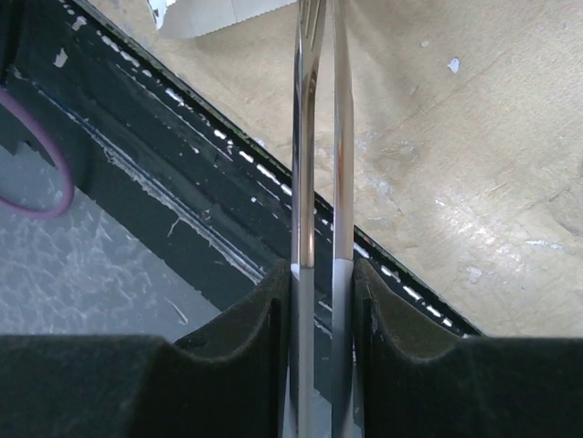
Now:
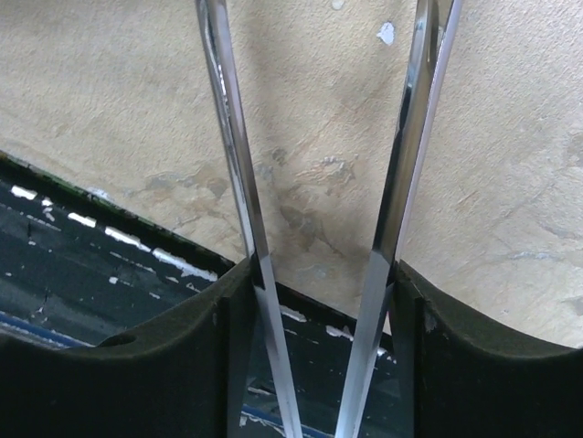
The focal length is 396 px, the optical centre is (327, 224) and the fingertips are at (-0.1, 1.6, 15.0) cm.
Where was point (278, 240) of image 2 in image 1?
[360, 194]
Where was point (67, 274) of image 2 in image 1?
[228, 190]
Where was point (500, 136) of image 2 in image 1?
[528, 145]
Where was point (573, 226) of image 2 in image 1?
out of view
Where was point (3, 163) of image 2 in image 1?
[213, 115]
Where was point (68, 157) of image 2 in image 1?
[249, 117]
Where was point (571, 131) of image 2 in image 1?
out of view
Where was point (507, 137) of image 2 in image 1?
[534, 147]
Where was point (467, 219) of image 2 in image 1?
[497, 204]
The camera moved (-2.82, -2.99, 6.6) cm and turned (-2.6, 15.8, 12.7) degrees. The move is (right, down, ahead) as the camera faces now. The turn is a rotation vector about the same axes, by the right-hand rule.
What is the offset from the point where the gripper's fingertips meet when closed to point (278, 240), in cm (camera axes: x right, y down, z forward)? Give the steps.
Match in image 1: (360, 194)
Lens distortion: small
Without the rotation = (360, 194) rotated by (2.6, -15.8, -12.7) degrees = (241, 181)
Parallax in y = 181 - 240 = -59 px
Pixels from centre = 181 - 224 = -43 px
Depth = (focal length · move down - pixels from centre · move ahead) / parallax = (396 · (-2.99) - (-43) · 6.6) / (-59) = (-1184.04 - (-283.8)) / (-59) = -900.24 / (-59) = 15.3 cm
Right of the camera = (x - centre x) · depth / focal length = (278 - 327) · 15.3 / 396 = -1.9 cm
Down from the camera = (y - centre y) · depth / focal length = (240 - 224) · 15.3 / 396 = 0.6 cm
Offset = (right, down, depth) - fingertips = (-1.9, 0.6, 15.3) - (-0.1, 1.6, 15.0) = (-1.8, -1.0, 0.3) cm
Between the fingers? maybe
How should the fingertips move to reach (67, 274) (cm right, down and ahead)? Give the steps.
Match in image 1: (228, 190)
Lens distortion: small
Without the rotation = (228, 190) rotated by (2.6, -15.8, -12.7) degrees = (92, 205)
Parallax in y = 205 - 274 = -69 px
Pixels from centre = 205 - 224 = -19 px
Depth = (focal length · move down - pixels from centre · move ahead) / parallax = (396 · (-2.99) - (-19) · 6.6) / (-69) = (-1184.04 - (-125.4)) / (-69) = -1058.64 / (-69) = 15.3 cm
Right of the camera ≈ -10.2 cm
Down from the camera ≈ 2.0 cm
Offset = (right, down, depth) - fingertips = (-10.2, 2.0, 15.3) - (-0.1, 1.6, 15.0) = (-10.1, 0.4, 0.3) cm
Between the fingers? no
